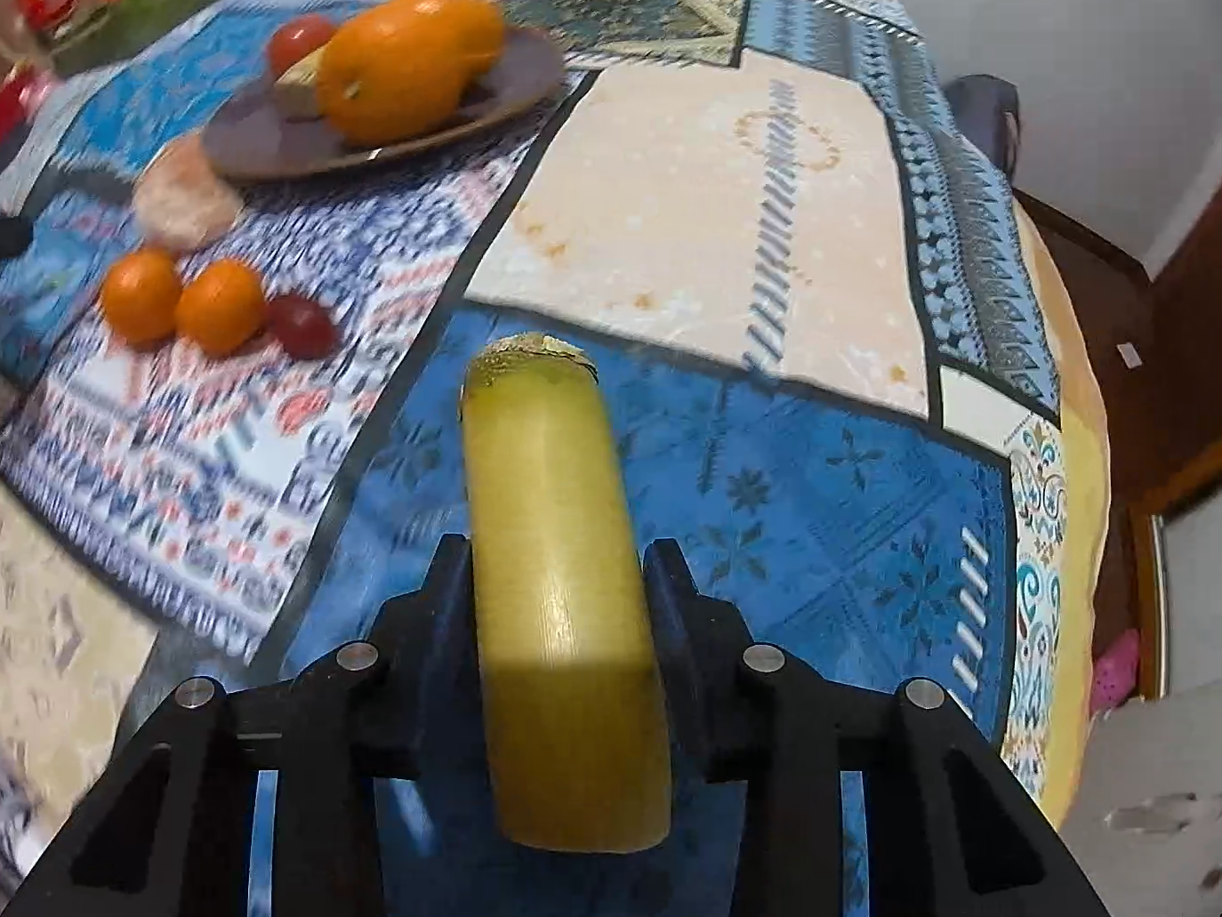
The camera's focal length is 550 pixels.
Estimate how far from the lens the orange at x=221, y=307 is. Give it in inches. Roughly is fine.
6 inches
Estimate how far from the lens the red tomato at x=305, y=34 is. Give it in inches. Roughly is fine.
9 inches
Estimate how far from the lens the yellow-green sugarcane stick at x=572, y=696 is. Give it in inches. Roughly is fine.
3 inches
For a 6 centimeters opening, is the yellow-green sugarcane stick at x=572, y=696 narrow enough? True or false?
true
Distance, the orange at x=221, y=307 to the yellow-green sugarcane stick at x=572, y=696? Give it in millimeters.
153 millimeters
